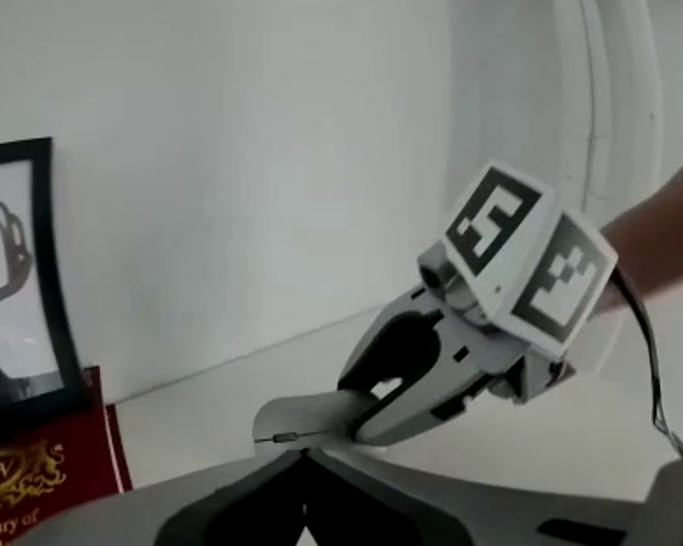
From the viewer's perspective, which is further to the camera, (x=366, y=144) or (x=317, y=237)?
(x=366, y=144)

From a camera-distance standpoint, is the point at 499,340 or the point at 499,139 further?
the point at 499,139

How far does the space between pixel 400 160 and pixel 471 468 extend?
48.0 cm

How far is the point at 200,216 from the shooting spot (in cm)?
23.4

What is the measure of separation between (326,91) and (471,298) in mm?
318

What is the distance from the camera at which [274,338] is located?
339 millimetres

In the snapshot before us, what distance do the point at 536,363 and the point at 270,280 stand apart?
276mm

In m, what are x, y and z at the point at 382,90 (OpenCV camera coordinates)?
(0.075, -0.302, 0.408)

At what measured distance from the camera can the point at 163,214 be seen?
0.677ft

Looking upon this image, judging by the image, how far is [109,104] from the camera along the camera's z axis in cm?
15.1

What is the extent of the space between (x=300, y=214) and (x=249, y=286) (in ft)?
0.366

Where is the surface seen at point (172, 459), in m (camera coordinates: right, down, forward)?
(-0.127, 0.142, 0.145)

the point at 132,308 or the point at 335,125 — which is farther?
the point at 335,125

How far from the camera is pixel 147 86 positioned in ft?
0.563

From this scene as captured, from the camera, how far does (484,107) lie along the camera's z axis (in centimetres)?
82.7

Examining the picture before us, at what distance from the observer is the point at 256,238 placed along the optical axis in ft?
0.952

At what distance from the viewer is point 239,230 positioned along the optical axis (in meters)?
0.271

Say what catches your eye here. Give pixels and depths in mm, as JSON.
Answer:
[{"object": "mouse", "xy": [296, 420], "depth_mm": 162}]
